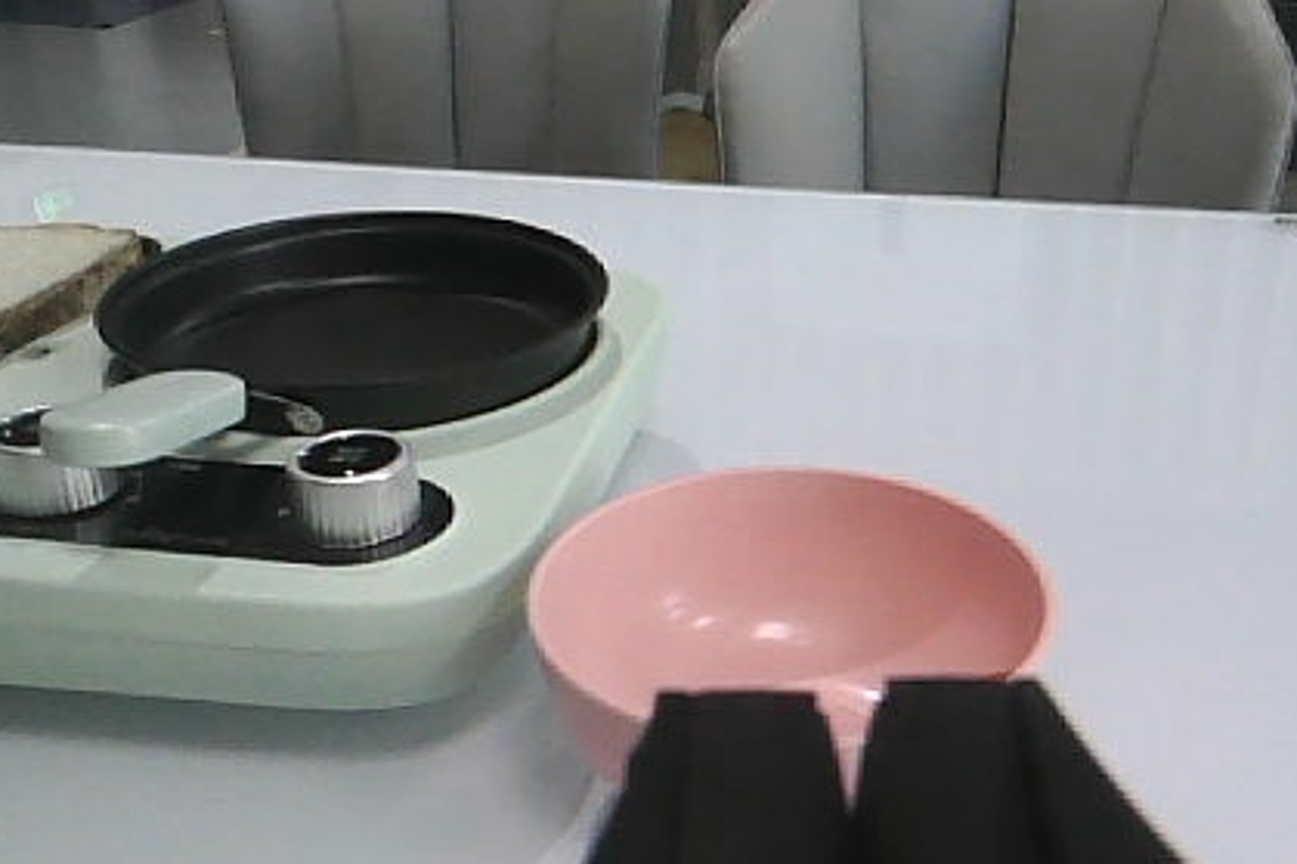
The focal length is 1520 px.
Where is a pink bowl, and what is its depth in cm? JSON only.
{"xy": [800, 580], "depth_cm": 44.0}
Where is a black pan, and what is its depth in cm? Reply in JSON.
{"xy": [373, 317], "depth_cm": 55.6}
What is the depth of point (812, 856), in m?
0.092
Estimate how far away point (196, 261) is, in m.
0.547
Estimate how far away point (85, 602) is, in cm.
38.2
